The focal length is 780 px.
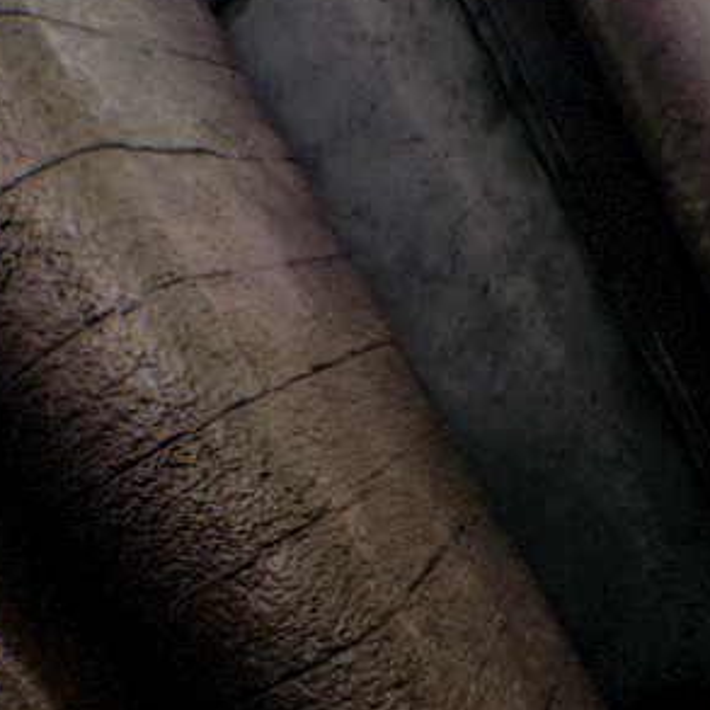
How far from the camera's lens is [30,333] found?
2516 millimetres

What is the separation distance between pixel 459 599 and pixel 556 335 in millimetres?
1869

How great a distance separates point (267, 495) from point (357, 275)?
1296 millimetres

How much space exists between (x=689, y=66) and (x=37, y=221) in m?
2.24

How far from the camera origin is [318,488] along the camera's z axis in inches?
97.2

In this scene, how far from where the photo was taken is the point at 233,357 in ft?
8.17

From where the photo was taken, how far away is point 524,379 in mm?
4277

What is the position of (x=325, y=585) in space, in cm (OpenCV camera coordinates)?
(-9, 71, 236)

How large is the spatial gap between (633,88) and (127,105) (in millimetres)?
1821

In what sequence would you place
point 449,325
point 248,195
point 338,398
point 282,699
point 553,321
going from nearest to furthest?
point 282,699 < point 338,398 < point 248,195 < point 553,321 < point 449,325

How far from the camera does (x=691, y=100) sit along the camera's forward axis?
9.63 ft

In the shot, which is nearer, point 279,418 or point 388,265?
point 279,418

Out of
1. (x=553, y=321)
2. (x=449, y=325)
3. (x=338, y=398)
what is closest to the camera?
(x=338, y=398)

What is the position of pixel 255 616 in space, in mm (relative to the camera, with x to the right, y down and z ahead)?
(-303, 815, 2395)

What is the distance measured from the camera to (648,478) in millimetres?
4040

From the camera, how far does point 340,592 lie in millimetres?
2366

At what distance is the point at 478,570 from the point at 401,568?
532mm

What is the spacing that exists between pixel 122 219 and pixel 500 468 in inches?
104

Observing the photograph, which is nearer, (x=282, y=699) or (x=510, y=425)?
(x=282, y=699)

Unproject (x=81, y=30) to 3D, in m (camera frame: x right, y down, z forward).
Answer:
(-0.77, -0.92, 2.75)

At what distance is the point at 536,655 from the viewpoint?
9.81 feet

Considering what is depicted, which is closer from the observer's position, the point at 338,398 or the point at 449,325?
the point at 338,398

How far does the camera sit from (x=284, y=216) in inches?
125
